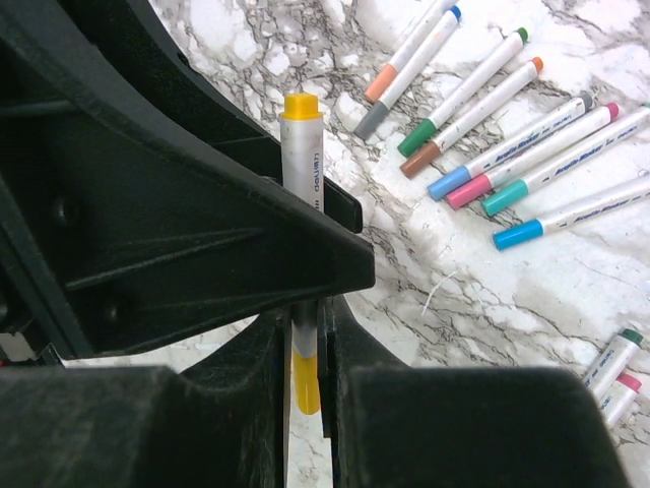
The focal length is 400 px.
Quick check: how far is point (626, 255) from point (234, 466) in centimeters? 29.2cm
Point (12, 234) is less than 6.2cm from camera, true? no
Compute the depth of point (586, 291) in camera coordinates. (Unit: centimeters) 25.9cm
What's the 3D distance point (333, 263) to point (12, 234) in centimeters? 7.4cm
Judging by depth only, is point (542, 360) nearer to the viewer than point (308, 132)? no
